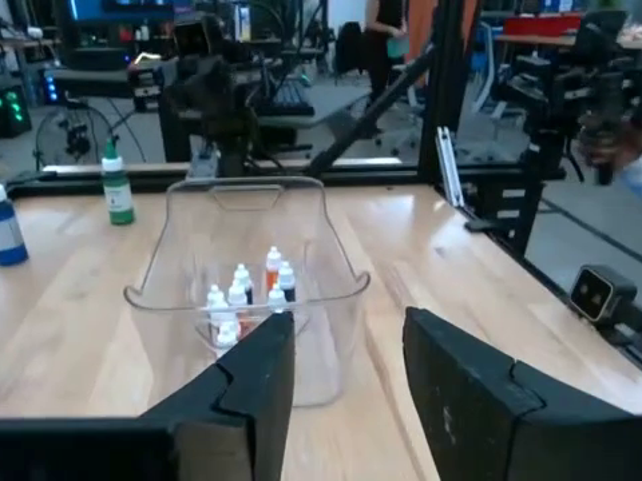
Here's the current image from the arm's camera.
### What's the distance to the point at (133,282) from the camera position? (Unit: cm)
47.8 cm

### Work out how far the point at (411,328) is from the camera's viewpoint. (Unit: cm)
9.9 cm

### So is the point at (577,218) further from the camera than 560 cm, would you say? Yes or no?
no

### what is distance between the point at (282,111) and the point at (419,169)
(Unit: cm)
36.6 cm

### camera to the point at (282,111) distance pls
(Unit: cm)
98.5 cm

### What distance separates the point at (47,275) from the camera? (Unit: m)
0.485 m

